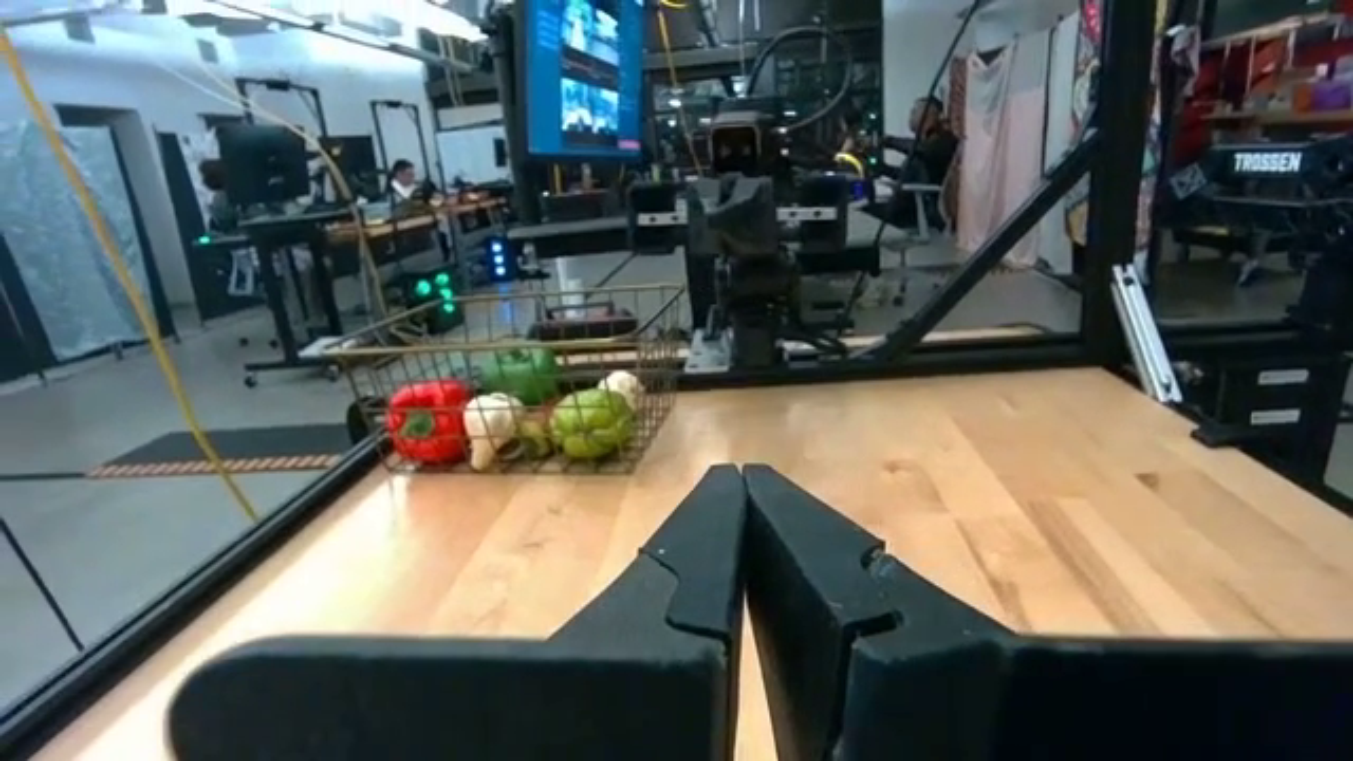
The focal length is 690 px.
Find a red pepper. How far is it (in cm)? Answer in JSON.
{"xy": [425, 421], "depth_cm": 61.2}
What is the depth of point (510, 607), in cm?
41.6
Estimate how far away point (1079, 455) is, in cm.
53.8
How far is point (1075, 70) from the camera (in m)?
4.214
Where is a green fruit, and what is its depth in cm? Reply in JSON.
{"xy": [595, 415], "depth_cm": 59.3}
